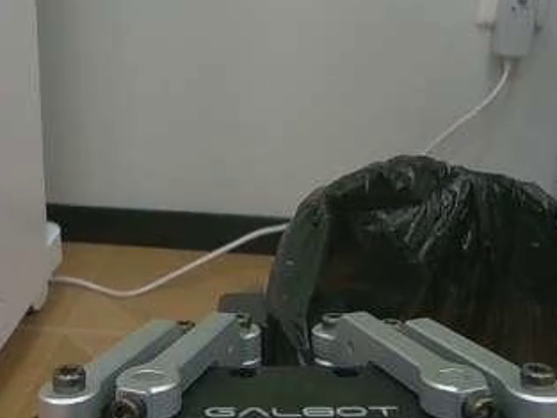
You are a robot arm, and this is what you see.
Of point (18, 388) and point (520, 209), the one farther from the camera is point (18, 388).
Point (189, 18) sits 36 inches from the camera.
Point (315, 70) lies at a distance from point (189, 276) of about 13 inches.
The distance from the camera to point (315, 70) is 37 inches.
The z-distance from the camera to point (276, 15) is 36 inches.
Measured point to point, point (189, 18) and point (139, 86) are 5 inches apart.
